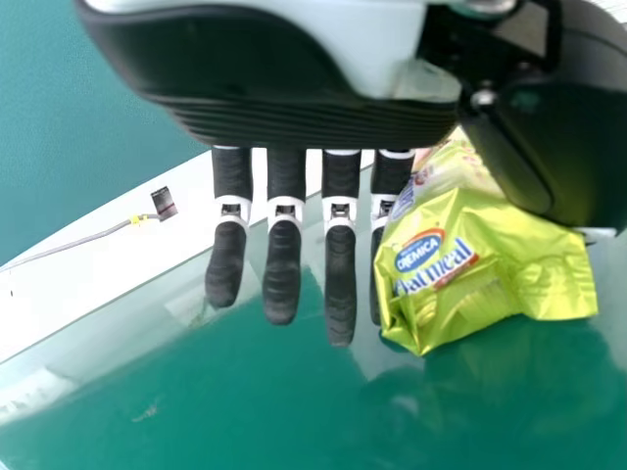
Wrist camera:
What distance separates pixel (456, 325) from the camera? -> Roughly 12.1 cm from the viewpoint.
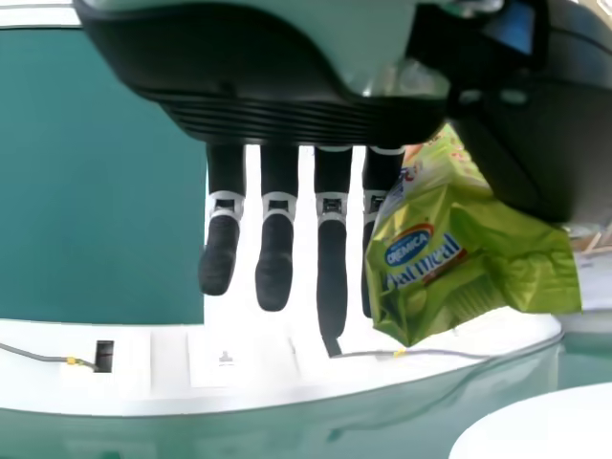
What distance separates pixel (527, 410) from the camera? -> Roughly 26.1 cm from the viewpoint.
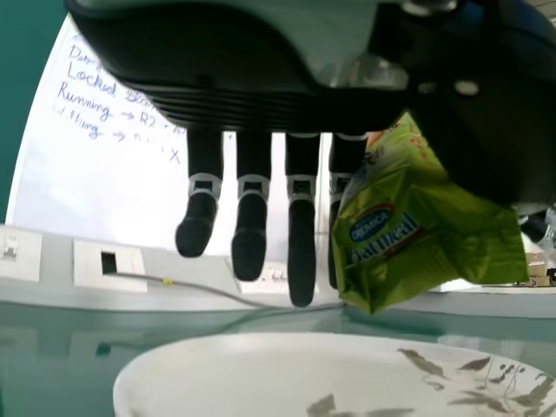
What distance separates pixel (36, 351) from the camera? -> Roughly 20.0 cm from the viewpoint.
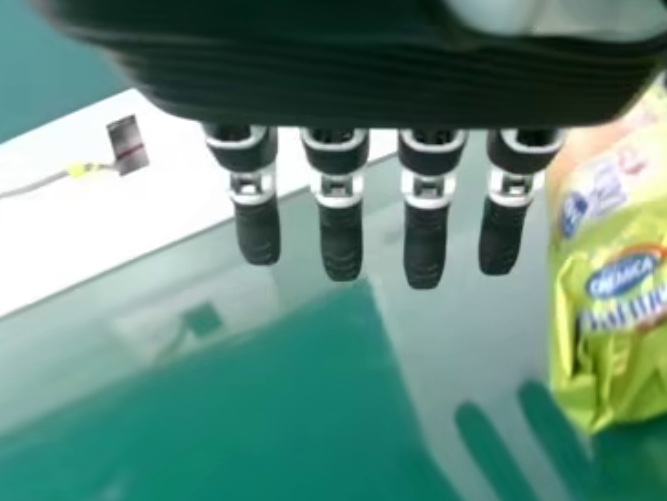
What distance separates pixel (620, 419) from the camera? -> Roughly 13.5 cm from the viewpoint.
